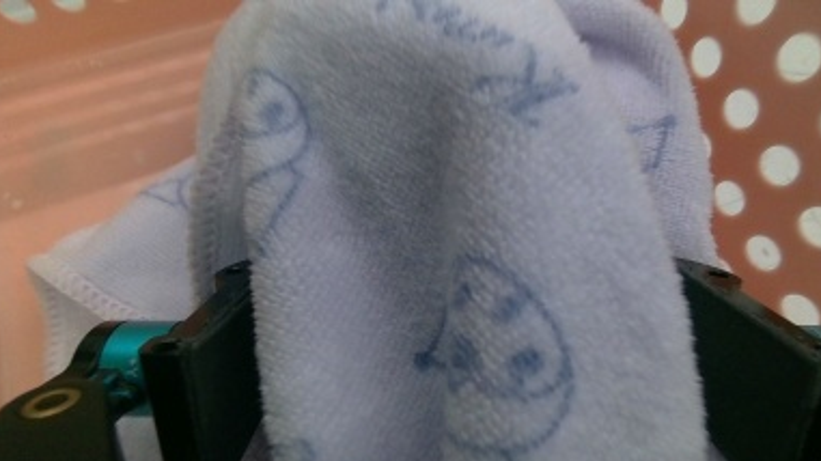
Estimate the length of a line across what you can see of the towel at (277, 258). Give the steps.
Real span: about 16.3 cm
Opposite edges: (35, 258), (716, 258)
Span in pixels = 716 - 35 = 681 px
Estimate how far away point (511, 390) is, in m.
0.050
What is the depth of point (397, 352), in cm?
6.6
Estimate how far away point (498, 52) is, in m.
0.052
